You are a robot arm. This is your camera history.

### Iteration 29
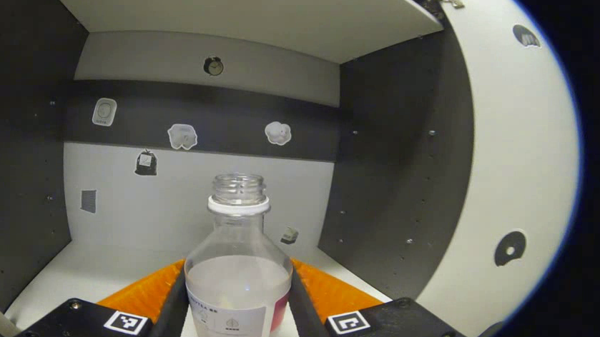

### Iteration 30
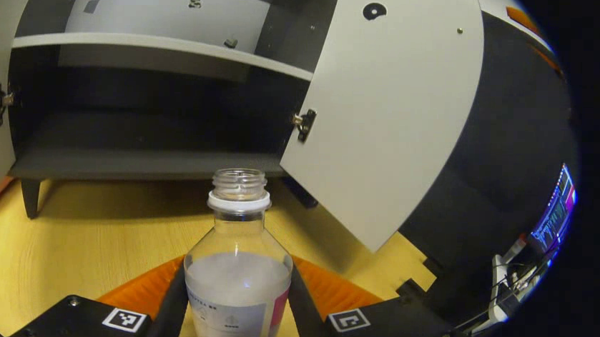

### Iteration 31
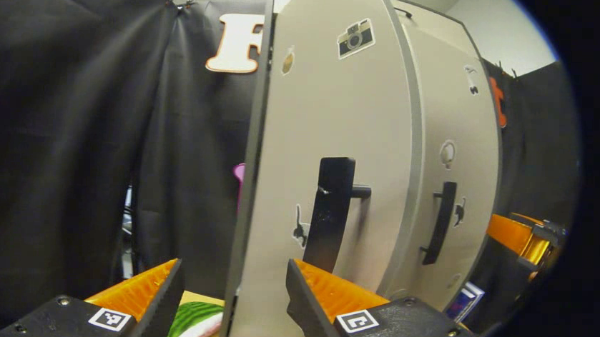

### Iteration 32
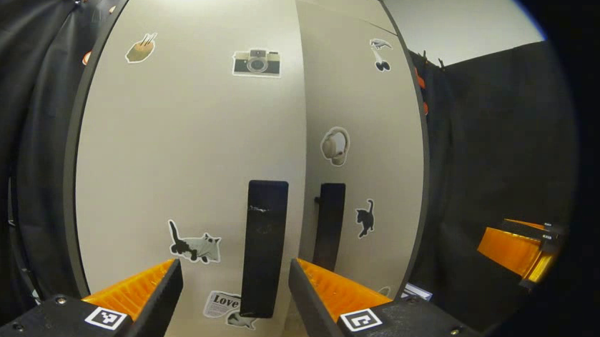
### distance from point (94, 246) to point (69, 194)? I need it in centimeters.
That's roughly 6.9 centimetres.

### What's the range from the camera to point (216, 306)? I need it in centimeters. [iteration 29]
About 9.1 centimetres from the camera.

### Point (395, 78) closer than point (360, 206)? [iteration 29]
Yes

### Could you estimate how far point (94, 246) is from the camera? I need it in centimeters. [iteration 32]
It's about 14.4 centimetres away.

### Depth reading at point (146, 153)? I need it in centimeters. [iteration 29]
I'd say 28.0 centimetres.

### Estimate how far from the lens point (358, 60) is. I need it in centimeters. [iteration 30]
Around 28.2 centimetres.

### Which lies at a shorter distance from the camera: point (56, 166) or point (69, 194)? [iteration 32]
Point (69, 194) is the nearer one.

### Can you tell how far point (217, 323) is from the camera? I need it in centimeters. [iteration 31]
Point (217, 323) sits about 47.2 centimetres away.

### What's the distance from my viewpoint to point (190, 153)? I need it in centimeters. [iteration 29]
The depth is 31.0 centimetres.

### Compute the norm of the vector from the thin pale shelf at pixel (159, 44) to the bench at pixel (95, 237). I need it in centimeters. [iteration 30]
About 31.1 centimetres apart.

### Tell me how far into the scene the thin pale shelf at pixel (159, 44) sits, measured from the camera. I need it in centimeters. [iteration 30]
Somewhere near 18.9 centimetres.

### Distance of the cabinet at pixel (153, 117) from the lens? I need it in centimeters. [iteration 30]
That's 39.8 centimetres.

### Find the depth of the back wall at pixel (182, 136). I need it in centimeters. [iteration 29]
I'd say 30.1 centimetres.

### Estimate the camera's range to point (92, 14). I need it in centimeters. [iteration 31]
It's roughly 24.7 centimetres from the lens.

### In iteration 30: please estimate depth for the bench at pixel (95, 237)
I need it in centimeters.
Somewhere near 21.2 centimetres.

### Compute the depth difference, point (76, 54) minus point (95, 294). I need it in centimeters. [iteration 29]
Around 2.7 centimetres, I think.

